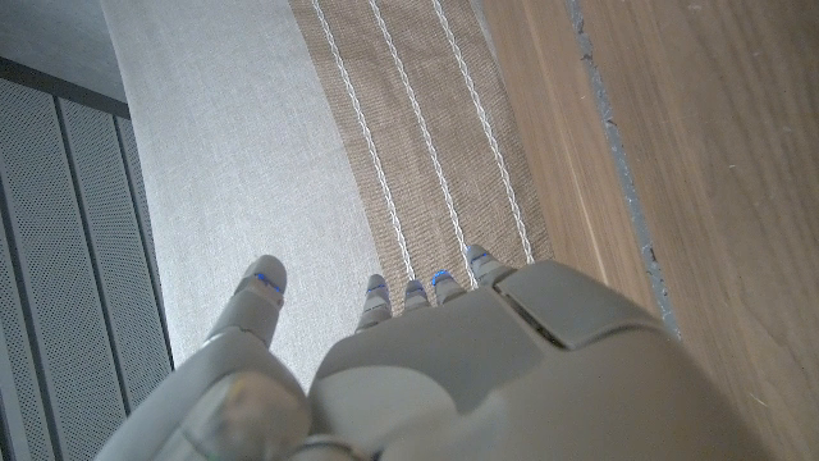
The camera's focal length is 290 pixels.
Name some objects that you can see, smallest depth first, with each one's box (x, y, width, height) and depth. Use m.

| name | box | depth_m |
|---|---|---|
| beige striped table runner | [290, 0, 262, 298] | 0.554 |
| gray perforated metal panel | [59, 100, 111, 308] | 1.141 |
| gray perforated metal panel | [116, 118, 47, 192] | 1.291 |

